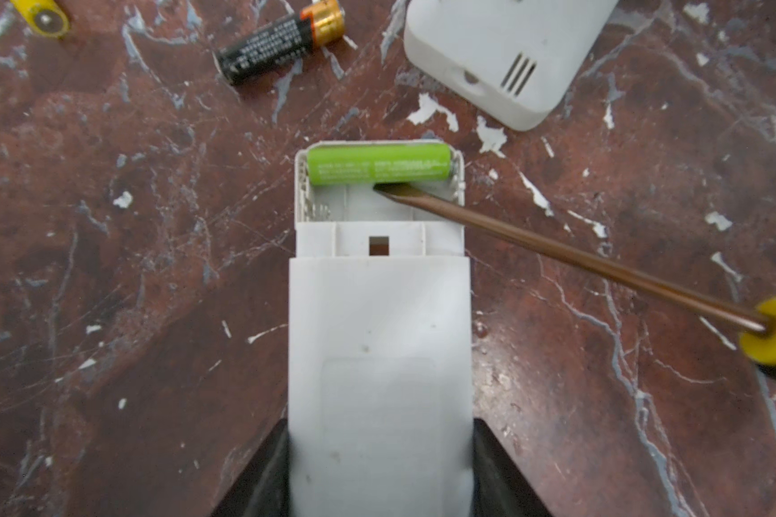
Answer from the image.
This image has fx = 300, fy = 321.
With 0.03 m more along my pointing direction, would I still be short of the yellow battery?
yes
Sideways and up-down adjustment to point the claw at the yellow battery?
Depth aside, aligning with the yellow battery needs a move of 0.110 m to the left and 0.112 m up.
